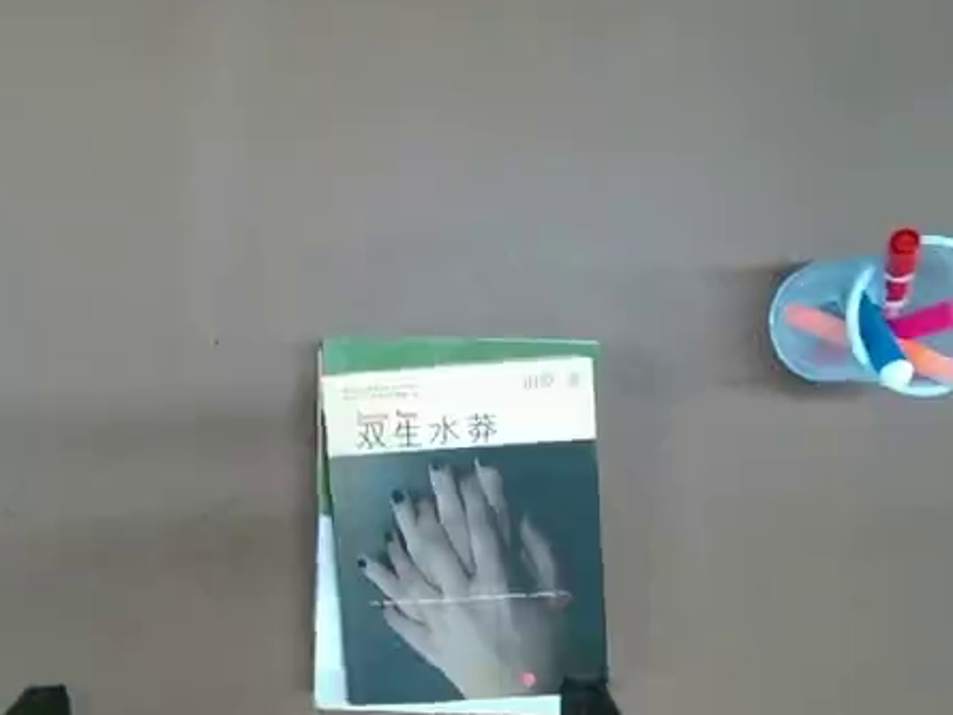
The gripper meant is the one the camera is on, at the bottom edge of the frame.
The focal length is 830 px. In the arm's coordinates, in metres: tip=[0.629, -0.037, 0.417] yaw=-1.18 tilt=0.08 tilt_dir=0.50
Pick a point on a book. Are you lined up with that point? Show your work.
Book: pixel (467, 542)
Spot straight below the gripper: (362, 462)
Offset right in the image ~ 0.066 m
Offset up in the image ~ -0.051 m
Image right, in the arm's axes = (cos(yaw), sin(yaw)) = (cos(-1.18), sin(-1.18)) = (0.381, -0.925)
Image up, in the arm's axes = (-sin(yaw), cos(yaw)) = (0.925, 0.381)
Move = offset right * image right + offset up * image up = 0.066 * (0.381, -0.925) + (-0.051) * (0.925, 0.381) = (-0.022, -0.080) m
Target = tip + move = (0.629, -0.037) + (-0.022, -0.080) = (0.607, -0.117) m
Distance to move = sqrt((-0.022)**2 + (-0.080)**2) = 0.083 m
Lined up (within 0.02 m)? 0.083 >= 0.02, so no
